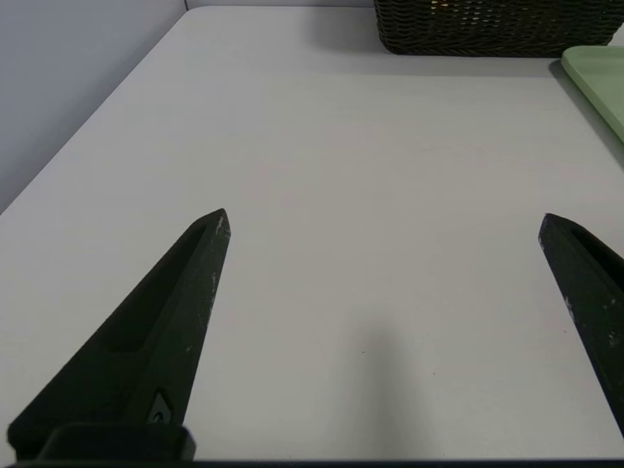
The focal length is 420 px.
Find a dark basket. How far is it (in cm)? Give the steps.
Pixel: (501, 29)
Endpoints: (377, 29), (618, 29)
Size in pixels = 618 - 377 = 241 px
True size: about 23.8 cm
Distance from the camera = focal length * true size / size in pixels = 420 * 23.8 / 241 = 41.5 cm
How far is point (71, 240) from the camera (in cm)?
24.5
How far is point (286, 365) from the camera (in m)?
0.190
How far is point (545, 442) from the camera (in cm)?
16.6
